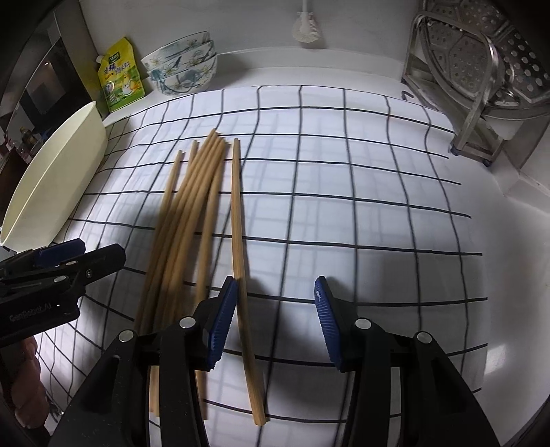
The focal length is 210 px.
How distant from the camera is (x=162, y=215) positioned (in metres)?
0.163

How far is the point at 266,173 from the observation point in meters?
0.176

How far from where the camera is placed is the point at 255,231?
0.152 meters

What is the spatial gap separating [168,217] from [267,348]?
0.416ft

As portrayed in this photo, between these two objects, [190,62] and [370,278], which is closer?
[370,278]

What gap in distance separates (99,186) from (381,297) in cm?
32.8

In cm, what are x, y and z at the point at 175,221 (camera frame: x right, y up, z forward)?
(-8.2, 1.1, 15.8)

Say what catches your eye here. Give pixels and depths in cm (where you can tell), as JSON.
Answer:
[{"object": "single chopstick", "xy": [237, 224], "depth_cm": 15.3}, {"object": "tub", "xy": [55, 171]}]

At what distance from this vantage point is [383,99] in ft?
0.562

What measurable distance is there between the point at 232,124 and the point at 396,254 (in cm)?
21.1

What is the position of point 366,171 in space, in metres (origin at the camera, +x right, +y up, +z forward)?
(0.078, 0.055, 0.168)

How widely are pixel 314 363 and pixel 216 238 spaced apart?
10.9 centimetres

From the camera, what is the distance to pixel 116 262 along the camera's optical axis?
0.115 metres

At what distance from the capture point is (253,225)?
0.154m

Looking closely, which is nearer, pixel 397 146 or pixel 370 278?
pixel 370 278

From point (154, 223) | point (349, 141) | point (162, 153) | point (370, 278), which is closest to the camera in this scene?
point (370, 278)

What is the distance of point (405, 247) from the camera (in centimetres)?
13.4

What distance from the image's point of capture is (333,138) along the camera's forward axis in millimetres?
190
